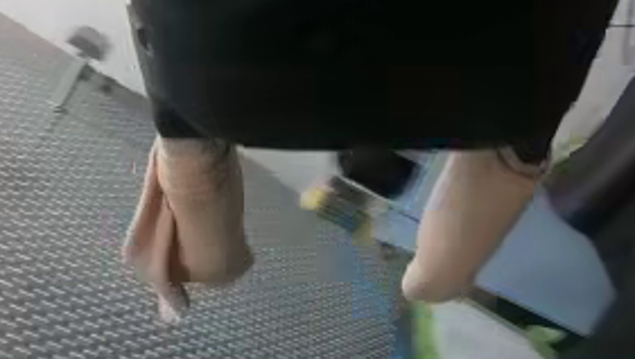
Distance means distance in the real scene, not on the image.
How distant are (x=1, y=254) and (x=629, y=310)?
35.02 inches

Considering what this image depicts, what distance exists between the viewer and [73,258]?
0.64m

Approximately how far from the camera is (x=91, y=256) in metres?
0.66

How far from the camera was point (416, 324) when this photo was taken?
3.158 ft

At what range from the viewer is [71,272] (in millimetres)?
626

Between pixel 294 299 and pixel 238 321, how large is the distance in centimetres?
11.5

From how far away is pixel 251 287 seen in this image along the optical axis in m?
0.78

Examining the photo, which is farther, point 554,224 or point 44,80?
point 554,224

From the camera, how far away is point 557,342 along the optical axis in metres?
1.20

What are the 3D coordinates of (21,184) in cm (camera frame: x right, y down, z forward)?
(-29.6, 0.5, 68.0)

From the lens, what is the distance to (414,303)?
1002mm

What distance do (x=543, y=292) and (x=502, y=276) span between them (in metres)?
0.10

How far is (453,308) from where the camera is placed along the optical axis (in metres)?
1.08

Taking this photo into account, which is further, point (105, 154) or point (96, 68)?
point (96, 68)

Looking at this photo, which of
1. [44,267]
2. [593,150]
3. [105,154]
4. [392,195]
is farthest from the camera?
[593,150]

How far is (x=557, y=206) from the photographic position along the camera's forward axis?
1.58 meters

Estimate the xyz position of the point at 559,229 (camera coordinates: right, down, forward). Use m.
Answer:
(0.519, 0.108, 1.492)

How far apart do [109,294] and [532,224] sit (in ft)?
3.37

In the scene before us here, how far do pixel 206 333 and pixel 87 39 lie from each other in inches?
13.76

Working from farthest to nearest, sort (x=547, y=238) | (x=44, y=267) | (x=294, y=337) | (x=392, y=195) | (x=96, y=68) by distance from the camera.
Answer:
(x=547, y=238), (x=96, y=68), (x=294, y=337), (x=44, y=267), (x=392, y=195)

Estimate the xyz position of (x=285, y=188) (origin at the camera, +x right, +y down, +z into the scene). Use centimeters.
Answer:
(-4.8, 1.4, 104.8)

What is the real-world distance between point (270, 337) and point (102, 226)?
8.35 inches

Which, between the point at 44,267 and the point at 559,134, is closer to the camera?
the point at 44,267
